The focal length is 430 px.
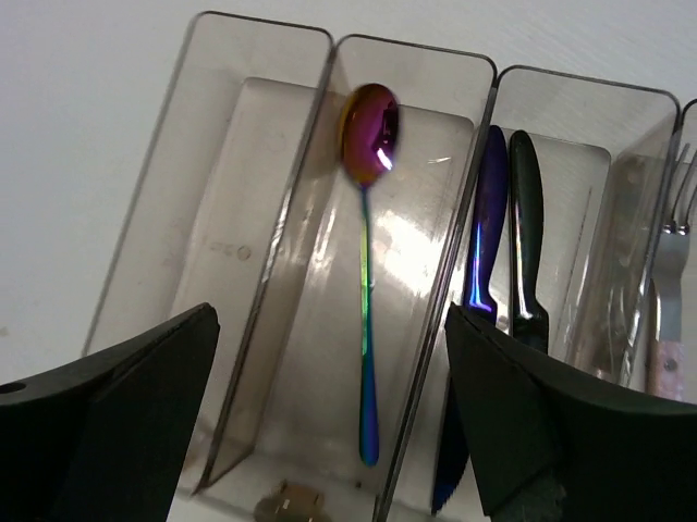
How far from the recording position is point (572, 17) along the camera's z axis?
0.250m

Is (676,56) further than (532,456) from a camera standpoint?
Yes

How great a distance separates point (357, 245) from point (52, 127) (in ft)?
0.759

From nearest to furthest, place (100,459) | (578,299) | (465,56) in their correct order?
(100,459), (465,56), (578,299)

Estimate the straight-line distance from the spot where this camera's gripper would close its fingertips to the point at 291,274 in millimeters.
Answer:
104

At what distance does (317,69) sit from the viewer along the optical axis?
0.244m

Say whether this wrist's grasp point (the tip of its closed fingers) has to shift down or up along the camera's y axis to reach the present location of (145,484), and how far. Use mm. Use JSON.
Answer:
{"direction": "down", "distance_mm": 34}

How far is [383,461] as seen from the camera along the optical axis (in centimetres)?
23.5

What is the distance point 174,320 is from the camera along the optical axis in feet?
0.404

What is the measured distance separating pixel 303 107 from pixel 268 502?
0.223m

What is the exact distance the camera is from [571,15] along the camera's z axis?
0.822 feet

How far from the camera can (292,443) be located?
0.796ft

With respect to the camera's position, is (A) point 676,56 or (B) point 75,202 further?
(B) point 75,202

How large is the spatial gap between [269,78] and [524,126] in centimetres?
16.0

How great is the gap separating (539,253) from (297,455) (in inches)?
6.92

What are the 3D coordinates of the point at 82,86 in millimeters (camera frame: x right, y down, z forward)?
(-186, -126, 294)

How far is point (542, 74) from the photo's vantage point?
0.192 m

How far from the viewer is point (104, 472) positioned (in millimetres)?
81

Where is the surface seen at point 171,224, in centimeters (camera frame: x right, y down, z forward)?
(-11.3, -2.8, 27.2)

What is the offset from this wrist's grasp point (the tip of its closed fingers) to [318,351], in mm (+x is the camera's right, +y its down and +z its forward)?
(-11, 32, 98)

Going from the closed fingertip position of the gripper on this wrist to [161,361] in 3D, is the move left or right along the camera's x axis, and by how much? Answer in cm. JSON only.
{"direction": "left", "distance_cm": 4.0}

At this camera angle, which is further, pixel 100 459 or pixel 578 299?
pixel 578 299

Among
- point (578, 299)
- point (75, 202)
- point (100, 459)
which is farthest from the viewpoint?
point (75, 202)

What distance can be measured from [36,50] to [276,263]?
0.264 metres

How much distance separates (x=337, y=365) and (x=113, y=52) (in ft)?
0.864

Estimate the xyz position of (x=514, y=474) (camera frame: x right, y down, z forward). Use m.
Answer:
(0.035, 0.044, 0.089)

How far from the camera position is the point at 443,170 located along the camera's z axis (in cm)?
24.9
